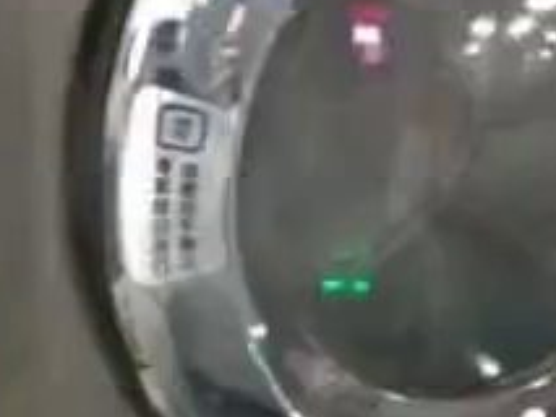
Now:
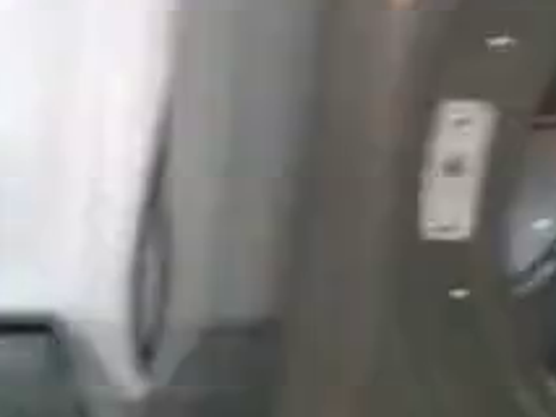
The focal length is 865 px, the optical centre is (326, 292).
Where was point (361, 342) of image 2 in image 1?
[52, 345]
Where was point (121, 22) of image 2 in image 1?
out of view
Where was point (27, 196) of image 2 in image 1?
out of view
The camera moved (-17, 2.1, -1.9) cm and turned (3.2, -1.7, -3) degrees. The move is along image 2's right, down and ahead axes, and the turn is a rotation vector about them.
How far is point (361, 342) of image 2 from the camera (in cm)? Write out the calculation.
Same point in image 1: (52, 345)
Lens distortion: small
Corrected for the turn = (52, 345) rotated by (-3.2, 1.7, 3) degrees = (75, 379)
Parallax in x = 75 - 361 = -286 px
Pixels from centre = 75 - 326 = -251 px
Depth = (focal length * move right - pixels from centre * move ahead) / parallax = (865 * (-17) - (-251) * (-1.9)) / (-286) = (-14705 - 476.9) / (-286) = -15181.9 / (-286) = 53.1 cm
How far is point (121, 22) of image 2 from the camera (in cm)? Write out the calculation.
Same point in image 1: out of view, so can't triangulate
Depth by eye ~ 112.2 cm
